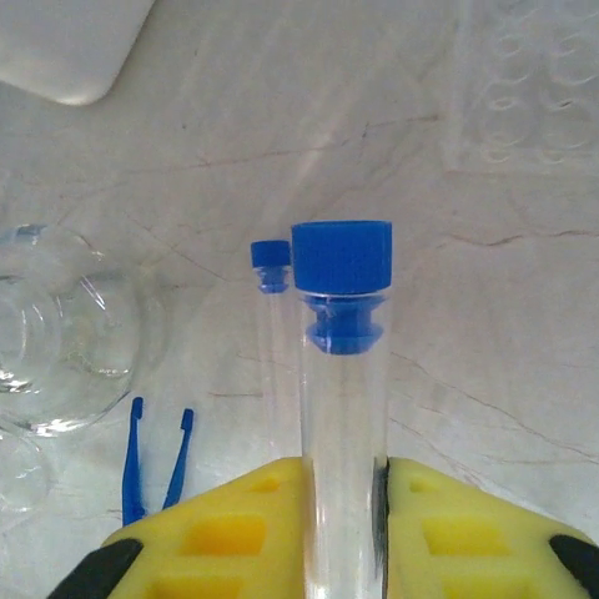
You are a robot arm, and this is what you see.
### Estimate the blue lid @ (343, 256)'s real width, not how big it looks in the image. Answer in centimeters.
1.1 centimetres

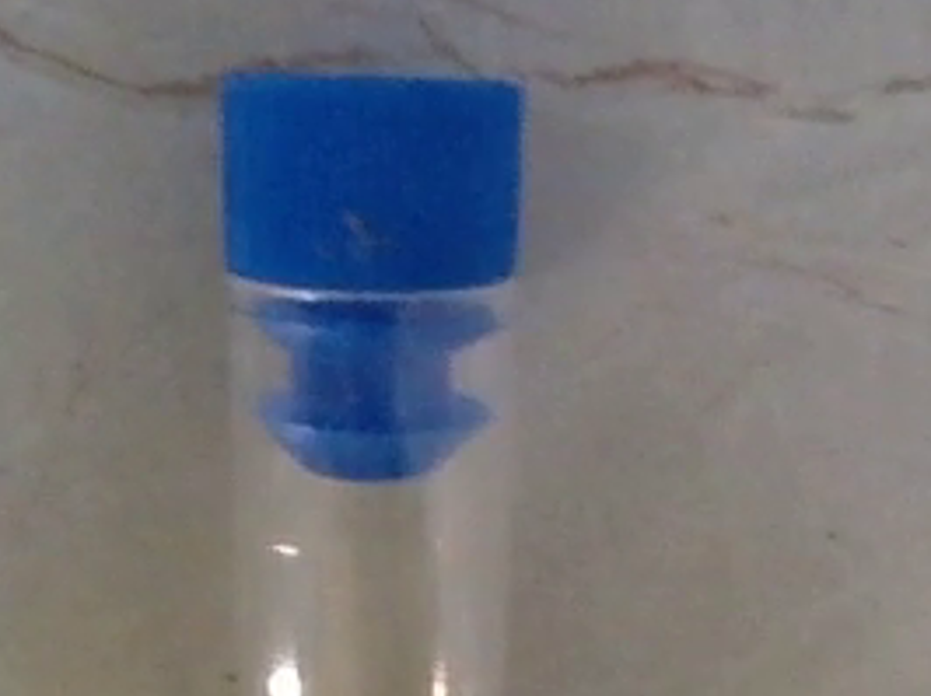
### Estimate the blue cap @ (365, 183)'s real width, not how big it looks in the image. Answer in centimeters.
1.1 centimetres

